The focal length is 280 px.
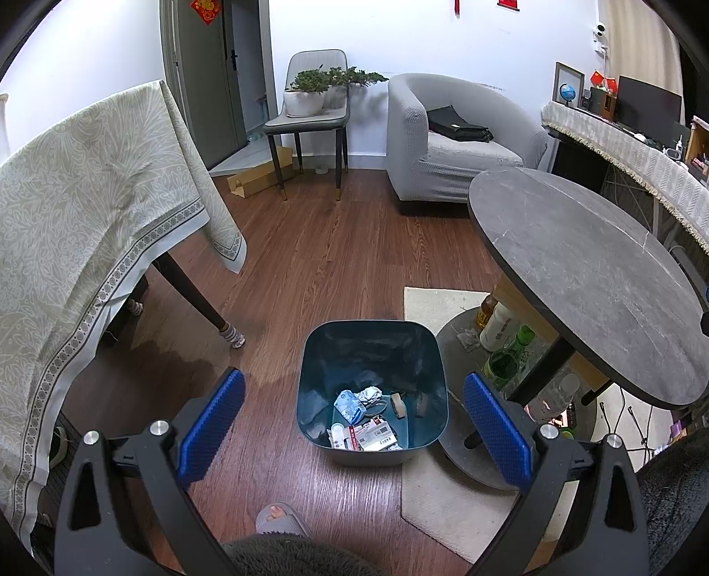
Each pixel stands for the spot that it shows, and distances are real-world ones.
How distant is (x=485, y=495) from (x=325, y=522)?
0.36m

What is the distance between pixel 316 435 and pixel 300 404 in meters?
0.15

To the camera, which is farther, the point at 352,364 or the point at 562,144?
the point at 562,144

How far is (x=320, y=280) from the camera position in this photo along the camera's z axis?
964mm

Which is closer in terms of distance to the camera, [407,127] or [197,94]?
[407,127]

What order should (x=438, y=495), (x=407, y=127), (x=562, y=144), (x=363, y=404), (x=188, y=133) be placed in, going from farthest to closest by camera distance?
(x=562, y=144) > (x=407, y=127) > (x=363, y=404) > (x=438, y=495) > (x=188, y=133)

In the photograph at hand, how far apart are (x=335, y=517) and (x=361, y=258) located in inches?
33.68

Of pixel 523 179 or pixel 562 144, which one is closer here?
pixel 523 179

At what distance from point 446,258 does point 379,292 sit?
32.9cm

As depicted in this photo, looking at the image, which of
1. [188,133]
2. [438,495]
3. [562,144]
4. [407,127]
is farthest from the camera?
[562,144]

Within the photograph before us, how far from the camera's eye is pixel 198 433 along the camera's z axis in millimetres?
67

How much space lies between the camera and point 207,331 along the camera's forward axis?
0.81 meters

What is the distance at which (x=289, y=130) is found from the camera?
1.14 metres

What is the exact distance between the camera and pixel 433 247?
3.560 ft

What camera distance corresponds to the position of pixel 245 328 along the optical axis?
32.20 inches

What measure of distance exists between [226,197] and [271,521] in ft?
5.48

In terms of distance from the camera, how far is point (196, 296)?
0.59 meters

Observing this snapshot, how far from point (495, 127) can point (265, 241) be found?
1.27 meters

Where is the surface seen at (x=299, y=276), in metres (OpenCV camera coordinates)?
(-0.198, -0.041, 0.980)

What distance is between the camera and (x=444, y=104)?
1231mm

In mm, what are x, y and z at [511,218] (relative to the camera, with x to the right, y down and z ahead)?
(181, -81, 274)

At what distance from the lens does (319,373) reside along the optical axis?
1.702 feet

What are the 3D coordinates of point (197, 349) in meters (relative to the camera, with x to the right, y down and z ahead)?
(-0.494, 0.193, 0.754)
